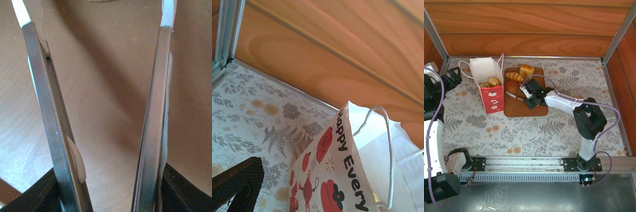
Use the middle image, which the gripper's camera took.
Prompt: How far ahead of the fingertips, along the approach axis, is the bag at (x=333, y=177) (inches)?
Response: Approximately 3.5 inches

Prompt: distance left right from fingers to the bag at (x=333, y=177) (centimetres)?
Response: 1.4 centimetres left

